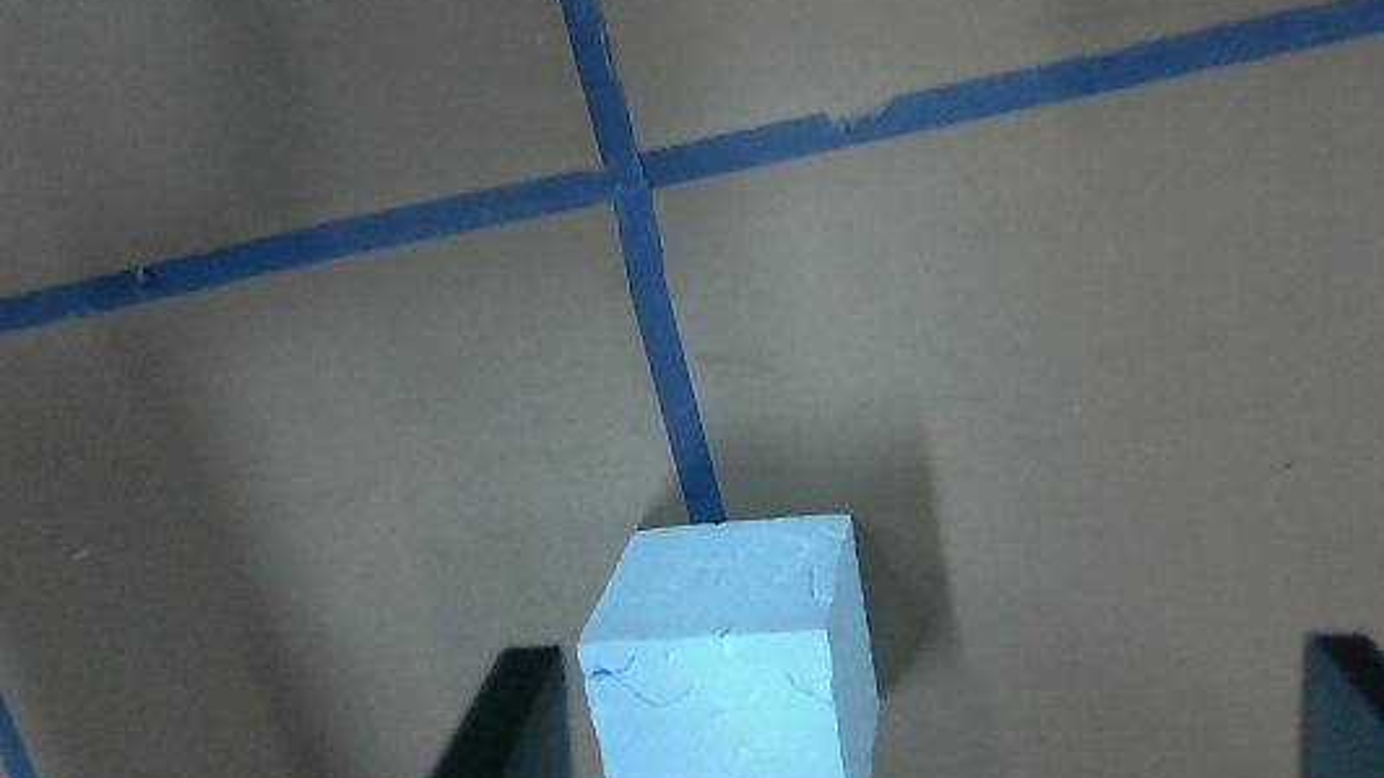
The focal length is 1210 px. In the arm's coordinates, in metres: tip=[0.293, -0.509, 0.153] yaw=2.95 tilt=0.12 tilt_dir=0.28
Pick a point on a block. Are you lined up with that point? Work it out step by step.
Block: pixel (724, 654)
Going straight down, the gripper lands at: (947, 357)
Gap right in the image ≈ -0.050 m
Gap up in the image ≈ -0.053 m
Image right, in the arm's axes = (cos(yaw), sin(yaw)) = (cos(2.95), sin(2.95)) = (-0.982, 0.190)
Image up, in the arm's axes = (-sin(yaw), cos(yaw)) = (-0.190, -0.982)
Move = gap right × image right + gap up × image up = -0.050 × (-0.982, 0.190) + (-0.053) × (-0.190, -0.982) = (0.059, 0.043) m
Goal = tip + move = (0.293, -0.509) + (0.059, 0.043) = (0.352, -0.466) m
Distance to move = √(0.059² + 0.043²) = 0.073 m
Lined up (within 0.02 m)? 0.073 ≥ 0.02, so no
